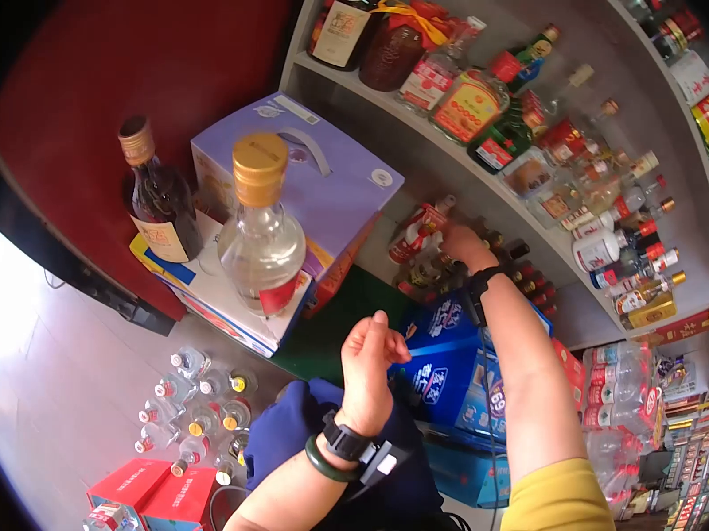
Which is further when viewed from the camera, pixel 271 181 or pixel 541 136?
pixel 541 136

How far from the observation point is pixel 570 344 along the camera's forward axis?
65.5cm

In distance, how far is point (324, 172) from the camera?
335 mm

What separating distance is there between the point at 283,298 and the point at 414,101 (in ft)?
1.050

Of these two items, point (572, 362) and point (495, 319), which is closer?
point (495, 319)

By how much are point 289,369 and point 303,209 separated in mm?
545

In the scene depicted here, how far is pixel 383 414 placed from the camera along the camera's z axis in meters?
0.271

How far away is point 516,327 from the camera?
27.6cm

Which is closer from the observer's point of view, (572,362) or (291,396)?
(291,396)

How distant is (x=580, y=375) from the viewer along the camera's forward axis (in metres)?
0.467

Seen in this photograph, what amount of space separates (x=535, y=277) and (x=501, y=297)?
555 millimetres

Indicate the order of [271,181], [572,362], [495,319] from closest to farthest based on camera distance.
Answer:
[271,181] → [495,319] → [572,362]

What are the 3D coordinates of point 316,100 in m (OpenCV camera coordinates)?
(-0.105, -0.433, 0.614)

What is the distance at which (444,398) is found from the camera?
15.69 inches

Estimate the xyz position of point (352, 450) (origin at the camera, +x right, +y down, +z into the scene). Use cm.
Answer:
(-0.4, 19.3, 23.8)

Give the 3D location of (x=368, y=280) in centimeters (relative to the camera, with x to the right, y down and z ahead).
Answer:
(3.7, 3.9, 73.3)

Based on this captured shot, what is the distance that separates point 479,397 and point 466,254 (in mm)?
249

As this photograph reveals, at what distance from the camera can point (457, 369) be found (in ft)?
1.361

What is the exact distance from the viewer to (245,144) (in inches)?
4.72

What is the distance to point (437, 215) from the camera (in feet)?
2.372

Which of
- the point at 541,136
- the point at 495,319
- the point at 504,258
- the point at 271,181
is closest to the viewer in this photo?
the point at 271,181

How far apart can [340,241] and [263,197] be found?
17.6 cm

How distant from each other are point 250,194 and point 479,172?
36.4 centimetres
